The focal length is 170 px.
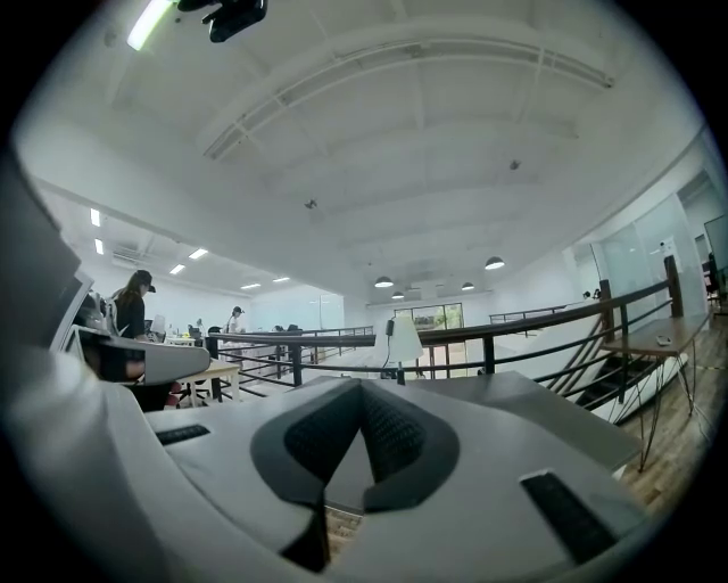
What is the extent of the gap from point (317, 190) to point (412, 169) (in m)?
1.673

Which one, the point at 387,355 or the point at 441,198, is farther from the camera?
the point at 441,198

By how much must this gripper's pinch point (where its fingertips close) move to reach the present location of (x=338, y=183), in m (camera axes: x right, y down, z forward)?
(-0.448, -1.911, 2.571)

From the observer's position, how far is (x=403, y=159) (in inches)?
89.25

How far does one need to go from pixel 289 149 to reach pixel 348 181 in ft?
3.574

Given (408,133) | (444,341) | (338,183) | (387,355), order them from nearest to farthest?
(387,355) → (444,341) → (408,133) → (338,183)

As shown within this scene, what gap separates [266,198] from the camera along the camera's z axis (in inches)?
100.01

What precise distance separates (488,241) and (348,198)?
4.216 meters

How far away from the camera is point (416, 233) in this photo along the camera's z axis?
4198mm

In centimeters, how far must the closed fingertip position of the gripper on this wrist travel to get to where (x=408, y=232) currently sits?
450.0

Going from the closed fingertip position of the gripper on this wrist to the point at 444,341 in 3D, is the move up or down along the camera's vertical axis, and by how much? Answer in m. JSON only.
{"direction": "down", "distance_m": 0.236}

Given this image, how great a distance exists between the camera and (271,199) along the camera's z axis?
2.624 metres

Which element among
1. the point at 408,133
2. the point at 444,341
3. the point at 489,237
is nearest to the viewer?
the point at 444,341

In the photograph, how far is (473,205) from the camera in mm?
3149

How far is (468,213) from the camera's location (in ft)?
11.142

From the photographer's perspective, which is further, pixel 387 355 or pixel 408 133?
pixel 408 133

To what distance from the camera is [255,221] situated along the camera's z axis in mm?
2404

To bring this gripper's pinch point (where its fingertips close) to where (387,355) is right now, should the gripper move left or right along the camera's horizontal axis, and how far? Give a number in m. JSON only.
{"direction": "right", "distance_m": 0.098}

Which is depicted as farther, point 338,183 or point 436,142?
point 338,183

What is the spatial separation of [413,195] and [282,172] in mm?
2379

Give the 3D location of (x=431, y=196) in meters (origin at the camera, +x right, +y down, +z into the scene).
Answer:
(1.322, -1.877, 3.027)

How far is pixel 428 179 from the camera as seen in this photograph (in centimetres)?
263.8

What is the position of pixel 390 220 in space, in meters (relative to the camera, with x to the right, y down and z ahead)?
(0.594, -1.625, 3.745)

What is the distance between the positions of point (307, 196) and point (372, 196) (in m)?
1.218

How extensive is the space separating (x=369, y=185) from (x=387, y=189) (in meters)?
0.363

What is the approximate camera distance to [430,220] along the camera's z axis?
369.5 cm

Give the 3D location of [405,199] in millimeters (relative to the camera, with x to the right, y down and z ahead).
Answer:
(808, -1816, 3133)
